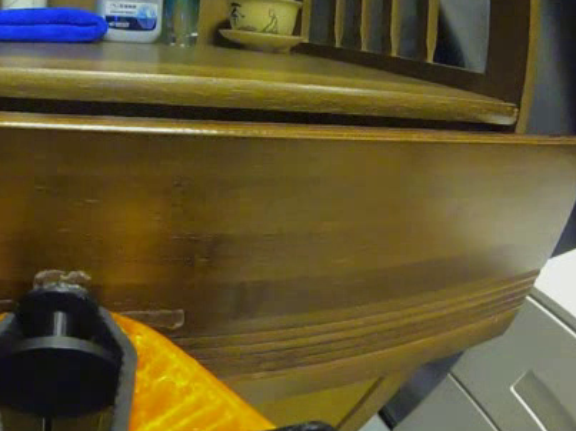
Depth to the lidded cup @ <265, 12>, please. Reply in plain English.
In this image, the depth of the lidded cup @ <265, 12> is roughly 16.6 inches.

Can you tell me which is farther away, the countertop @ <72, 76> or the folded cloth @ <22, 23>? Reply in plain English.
Of the countertop @ <72, 76> and the folded cloth @ <22, 23>, the one farther from the camera is the folded cloth.

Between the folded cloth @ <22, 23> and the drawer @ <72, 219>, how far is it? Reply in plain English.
The straight-line distance between the drawer @ <72, 219> and the folded cloth @ <22, 23> is 10.4 inches.

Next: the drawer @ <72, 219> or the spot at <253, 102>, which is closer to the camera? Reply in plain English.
Checking the drawer @ <72, 219> against the spot at <253, 102>, the one with less depth is the drawer @ <72, 219>.

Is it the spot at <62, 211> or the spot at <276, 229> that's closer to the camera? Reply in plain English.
Comparing the spot at <62, 211> with the spot at <276, 229>, the nearer to the camera is the spot at <62, 211>.

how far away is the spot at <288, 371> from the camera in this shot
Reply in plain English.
Seen from the camera, the spot at <288, 371> lies at a depth of 7.8 inches.

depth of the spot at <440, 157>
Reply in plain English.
The photo places the spot at <440, 157> at a depth of 7.1 inches.

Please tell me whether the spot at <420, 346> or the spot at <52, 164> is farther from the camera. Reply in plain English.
Checking the spot at <420, 346> against the spot at <52, 164>, the farther from the camera turns out to be the spot at <420, 346>.

